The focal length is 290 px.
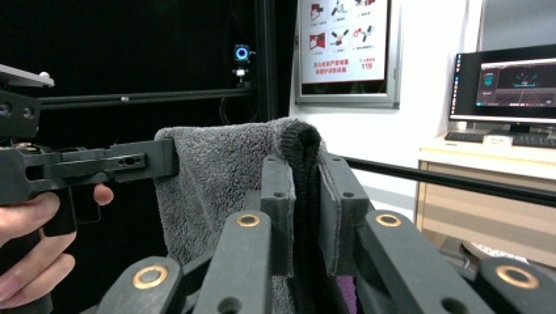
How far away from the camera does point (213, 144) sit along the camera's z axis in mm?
159

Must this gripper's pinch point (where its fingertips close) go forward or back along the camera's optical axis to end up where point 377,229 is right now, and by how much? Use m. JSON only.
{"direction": "back", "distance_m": 0.047}

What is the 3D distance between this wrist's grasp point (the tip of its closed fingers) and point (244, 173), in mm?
33

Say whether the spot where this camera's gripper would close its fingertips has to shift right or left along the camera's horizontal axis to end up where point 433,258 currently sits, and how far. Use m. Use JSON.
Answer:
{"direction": "right", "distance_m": 0.022}

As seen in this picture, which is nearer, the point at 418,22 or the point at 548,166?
the point at 548,166

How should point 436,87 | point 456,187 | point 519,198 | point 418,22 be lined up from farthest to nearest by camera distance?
point 436,87
point 418,22
point 456,187
point 519,198

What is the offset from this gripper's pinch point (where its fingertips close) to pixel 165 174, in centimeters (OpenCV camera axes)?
(-8.1, 0.5, 7.2)

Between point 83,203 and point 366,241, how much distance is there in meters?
0.210

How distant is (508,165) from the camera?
1.100m

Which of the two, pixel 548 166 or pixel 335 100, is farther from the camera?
pixel 335 100

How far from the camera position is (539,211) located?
3.645 feet

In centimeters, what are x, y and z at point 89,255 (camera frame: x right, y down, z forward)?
(-84.3, 44.7, 127.0)

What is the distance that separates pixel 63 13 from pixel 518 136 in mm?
1957

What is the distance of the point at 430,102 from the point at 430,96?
3.2cm

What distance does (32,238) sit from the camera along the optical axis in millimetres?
179

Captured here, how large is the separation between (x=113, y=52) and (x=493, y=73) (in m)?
1.748

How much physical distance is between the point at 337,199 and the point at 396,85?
1.380m

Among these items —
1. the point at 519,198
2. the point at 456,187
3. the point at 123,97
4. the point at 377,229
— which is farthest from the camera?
the point at 123,97

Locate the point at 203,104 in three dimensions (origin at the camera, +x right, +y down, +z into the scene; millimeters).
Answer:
(-371, -267, 1438)

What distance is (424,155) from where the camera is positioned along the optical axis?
132.0 centimetres

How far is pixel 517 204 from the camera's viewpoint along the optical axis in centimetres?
115.5

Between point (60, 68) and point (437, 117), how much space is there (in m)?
1.671

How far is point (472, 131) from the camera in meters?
1.551

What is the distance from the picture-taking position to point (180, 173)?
0.611 feet

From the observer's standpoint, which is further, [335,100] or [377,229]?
[335,100]

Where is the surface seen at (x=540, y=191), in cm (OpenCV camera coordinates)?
(76.8, 10.2, 82.5)

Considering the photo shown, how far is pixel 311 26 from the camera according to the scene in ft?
5.140
